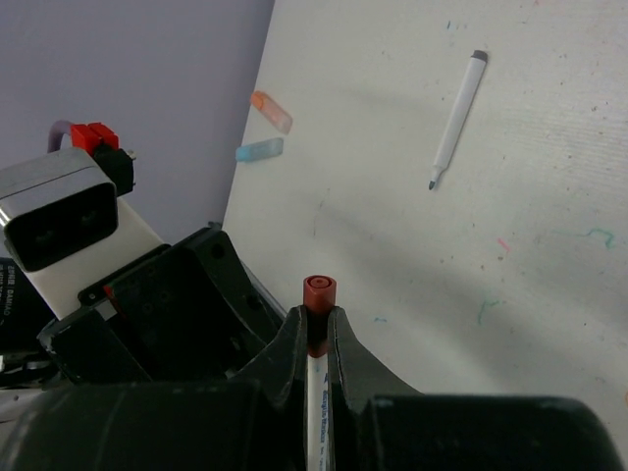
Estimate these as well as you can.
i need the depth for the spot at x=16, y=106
About 499 millimeters

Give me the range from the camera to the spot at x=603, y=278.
About 228 millimeters

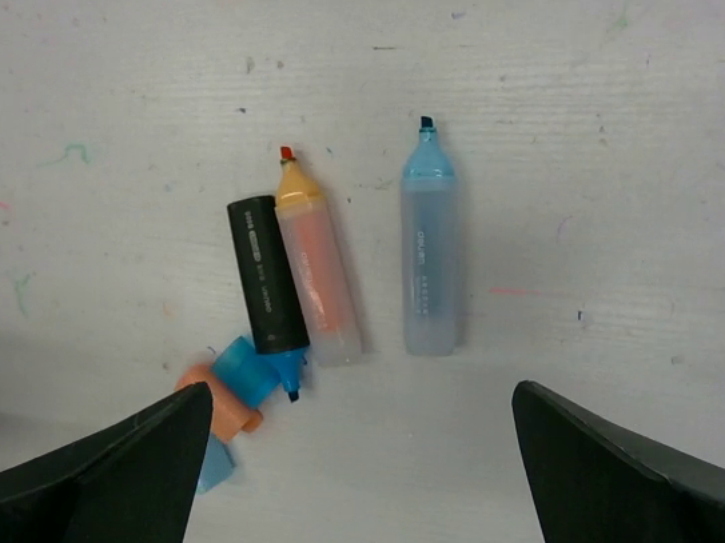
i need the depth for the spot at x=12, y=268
About 297 millimeters

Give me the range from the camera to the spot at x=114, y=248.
About 277 millimeters

